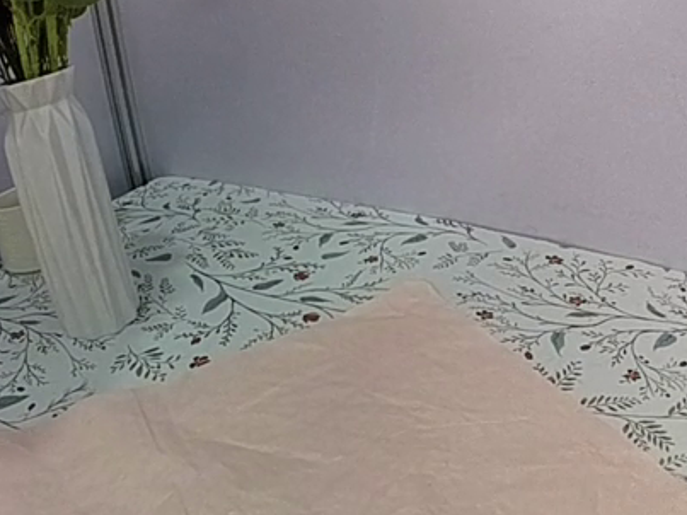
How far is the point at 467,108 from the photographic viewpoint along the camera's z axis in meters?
0.58

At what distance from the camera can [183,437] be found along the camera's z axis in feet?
1.23

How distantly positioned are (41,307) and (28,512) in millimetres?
290

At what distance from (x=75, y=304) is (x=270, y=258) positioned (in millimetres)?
209

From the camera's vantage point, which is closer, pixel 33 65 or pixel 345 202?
pixel 33 65

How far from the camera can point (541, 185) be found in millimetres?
574

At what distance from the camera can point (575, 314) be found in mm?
476

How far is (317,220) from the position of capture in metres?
0.68

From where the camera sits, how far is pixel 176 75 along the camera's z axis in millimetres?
769

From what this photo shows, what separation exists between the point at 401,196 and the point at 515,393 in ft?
1.07

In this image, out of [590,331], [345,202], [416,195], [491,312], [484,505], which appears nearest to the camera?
[484,505]

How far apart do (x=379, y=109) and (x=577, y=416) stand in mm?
397

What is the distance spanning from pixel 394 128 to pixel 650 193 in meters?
0.28

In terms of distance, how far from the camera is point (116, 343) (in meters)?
0.48

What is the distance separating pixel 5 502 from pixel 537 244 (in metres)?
0.54

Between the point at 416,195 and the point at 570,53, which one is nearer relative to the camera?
the point at 570,53

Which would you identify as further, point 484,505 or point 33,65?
point 33,65

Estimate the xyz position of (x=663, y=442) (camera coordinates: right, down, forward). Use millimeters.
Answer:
(220, 121, 340)

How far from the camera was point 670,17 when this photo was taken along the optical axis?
430 mm

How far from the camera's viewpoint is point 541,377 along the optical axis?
410 mm

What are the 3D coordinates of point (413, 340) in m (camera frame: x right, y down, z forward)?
(0.056, 0.066, 0.462)

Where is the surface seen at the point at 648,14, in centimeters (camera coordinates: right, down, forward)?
(27.5, -21.4, 44.0)

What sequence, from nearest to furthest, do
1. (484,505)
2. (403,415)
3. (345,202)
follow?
(484,505)
(403,415)
(345,202)
